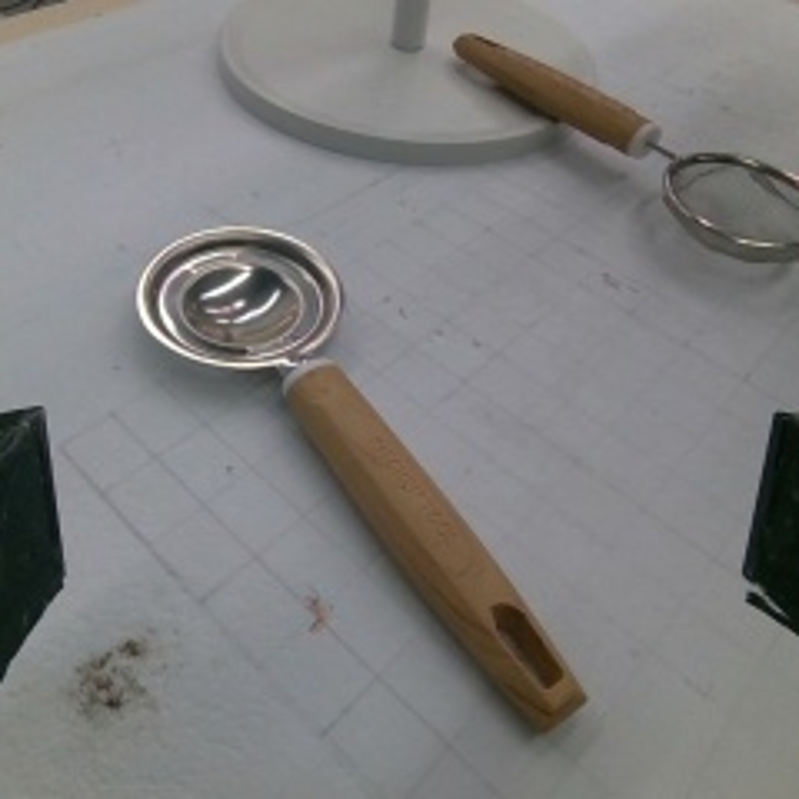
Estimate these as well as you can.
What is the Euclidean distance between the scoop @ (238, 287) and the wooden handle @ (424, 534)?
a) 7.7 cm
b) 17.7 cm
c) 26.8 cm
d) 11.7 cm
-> d) 11.7 cm
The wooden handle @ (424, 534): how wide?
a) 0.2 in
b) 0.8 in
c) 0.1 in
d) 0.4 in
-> b) 0.8 in
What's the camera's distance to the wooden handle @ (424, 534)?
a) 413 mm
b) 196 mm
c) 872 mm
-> b) 196 mm
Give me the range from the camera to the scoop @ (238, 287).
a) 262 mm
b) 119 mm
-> a) 262 mm
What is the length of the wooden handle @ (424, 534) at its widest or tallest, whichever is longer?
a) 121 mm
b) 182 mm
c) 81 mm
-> a) 121 mm
